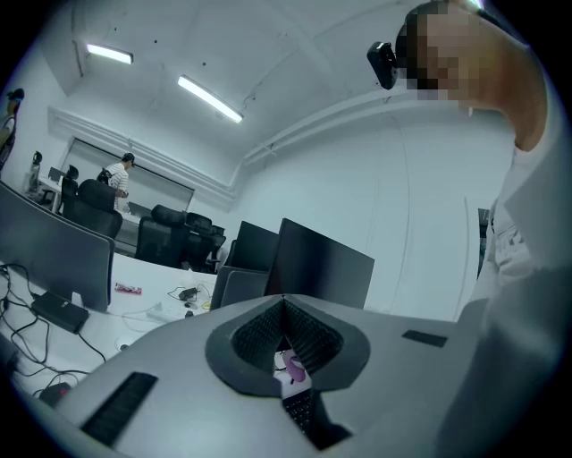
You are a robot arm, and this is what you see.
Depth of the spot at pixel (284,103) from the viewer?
Around 183.7 cm
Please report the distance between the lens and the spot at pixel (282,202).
Around 216.3 cm
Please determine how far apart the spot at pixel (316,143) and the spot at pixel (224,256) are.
Around 297.2 cm
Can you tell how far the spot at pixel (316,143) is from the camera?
Around 202.4 cm
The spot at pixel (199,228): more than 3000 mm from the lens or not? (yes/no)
No
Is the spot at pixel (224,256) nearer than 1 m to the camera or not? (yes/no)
No
